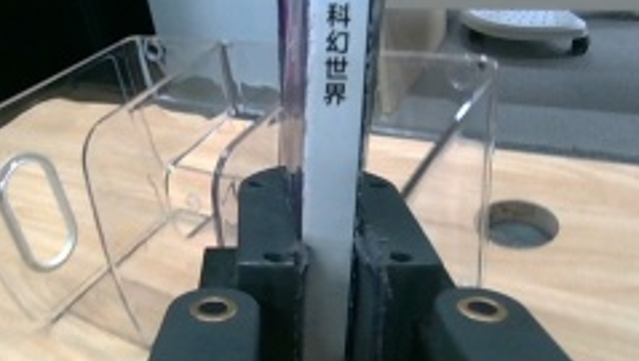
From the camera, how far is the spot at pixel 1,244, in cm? Looks like 32.0 centimeters.
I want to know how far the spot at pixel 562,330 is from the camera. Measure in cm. I'd say 31.8 centimeters.
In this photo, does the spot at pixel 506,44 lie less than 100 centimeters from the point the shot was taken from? No.
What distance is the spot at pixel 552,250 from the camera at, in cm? That's 36.7 centimeters.
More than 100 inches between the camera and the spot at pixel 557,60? No.
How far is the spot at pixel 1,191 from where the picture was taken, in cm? 31.2 centimeters from the camera.
